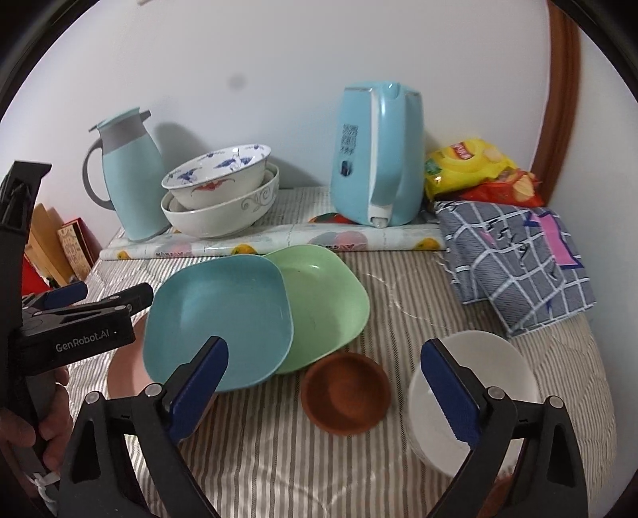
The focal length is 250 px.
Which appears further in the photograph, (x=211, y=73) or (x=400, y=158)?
(x=211, y=73)

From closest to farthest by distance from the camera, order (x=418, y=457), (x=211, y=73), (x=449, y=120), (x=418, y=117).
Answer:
1. (x=418, y=457)
2. (x=418, y=117)
3. (x=211, y=73)
4. (x=449, y=120)

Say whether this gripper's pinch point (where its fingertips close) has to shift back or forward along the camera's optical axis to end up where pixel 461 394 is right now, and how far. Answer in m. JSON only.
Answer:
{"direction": "back", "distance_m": 0.060}

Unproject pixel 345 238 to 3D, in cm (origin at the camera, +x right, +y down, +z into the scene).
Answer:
(2.8, -4.1, 31.1)

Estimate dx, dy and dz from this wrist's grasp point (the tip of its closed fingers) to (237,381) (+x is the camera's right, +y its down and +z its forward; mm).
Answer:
(-66, 46, 33)

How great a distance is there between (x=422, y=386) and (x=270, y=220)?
327 mm

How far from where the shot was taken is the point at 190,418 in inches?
2.68

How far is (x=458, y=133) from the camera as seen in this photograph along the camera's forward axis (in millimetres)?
375

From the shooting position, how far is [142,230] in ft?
1.170

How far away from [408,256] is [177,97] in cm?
49.7

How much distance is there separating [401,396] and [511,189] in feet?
1.140

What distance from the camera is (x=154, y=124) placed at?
0.342m

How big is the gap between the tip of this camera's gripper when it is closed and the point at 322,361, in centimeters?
7.9

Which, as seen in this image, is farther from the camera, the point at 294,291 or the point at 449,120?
the point at 449,120

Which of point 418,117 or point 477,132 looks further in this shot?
point 477,132

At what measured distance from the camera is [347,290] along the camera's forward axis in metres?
0.267

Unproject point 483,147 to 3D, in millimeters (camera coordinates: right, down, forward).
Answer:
(277, -215, 320)

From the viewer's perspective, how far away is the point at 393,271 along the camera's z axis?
0.990 ft

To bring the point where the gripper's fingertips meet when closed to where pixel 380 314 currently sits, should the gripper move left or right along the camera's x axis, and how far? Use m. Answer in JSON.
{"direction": "right", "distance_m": 0.061}

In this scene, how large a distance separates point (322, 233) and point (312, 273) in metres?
0.056

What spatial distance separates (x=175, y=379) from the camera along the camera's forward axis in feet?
0.238

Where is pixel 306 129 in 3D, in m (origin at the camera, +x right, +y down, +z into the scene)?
(-0.031, -0.255, 0.388)

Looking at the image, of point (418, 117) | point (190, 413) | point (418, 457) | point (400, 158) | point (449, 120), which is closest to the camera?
point (190, 413)

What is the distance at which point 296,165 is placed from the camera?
43.9cm

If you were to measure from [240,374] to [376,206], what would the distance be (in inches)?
10.07

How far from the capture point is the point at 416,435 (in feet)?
0.408

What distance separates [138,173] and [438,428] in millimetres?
531
